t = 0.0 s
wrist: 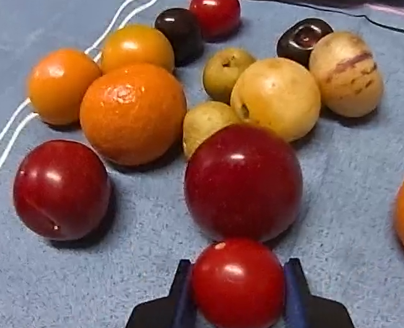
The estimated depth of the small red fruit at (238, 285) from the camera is 103 millimeters.
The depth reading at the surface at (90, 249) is 144 millimeters.
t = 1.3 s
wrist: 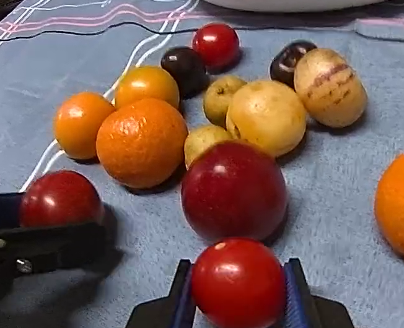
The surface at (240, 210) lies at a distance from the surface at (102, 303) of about 74 millimeters.
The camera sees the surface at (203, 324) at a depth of 134 millimeters.
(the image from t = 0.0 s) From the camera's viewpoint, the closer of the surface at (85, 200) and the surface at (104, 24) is the surface at (85, 200).
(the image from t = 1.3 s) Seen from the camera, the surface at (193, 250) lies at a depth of 157 millimeters.
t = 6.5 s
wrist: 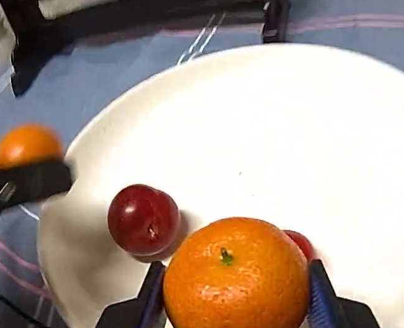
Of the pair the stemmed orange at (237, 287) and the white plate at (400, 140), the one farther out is the white plate.
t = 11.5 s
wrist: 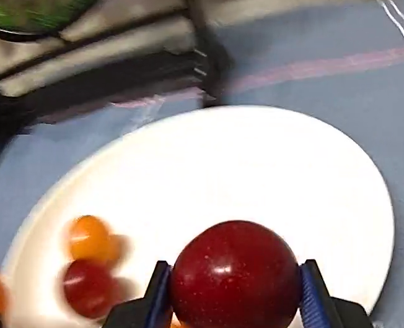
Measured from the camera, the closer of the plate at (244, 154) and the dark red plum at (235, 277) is the dark red plum.
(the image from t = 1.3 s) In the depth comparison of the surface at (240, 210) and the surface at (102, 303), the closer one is the surface at (240, 210).
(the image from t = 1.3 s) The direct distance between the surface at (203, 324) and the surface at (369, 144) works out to 109 millimeters.
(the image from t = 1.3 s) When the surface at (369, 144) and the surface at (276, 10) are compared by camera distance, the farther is the surface at (276, 10).
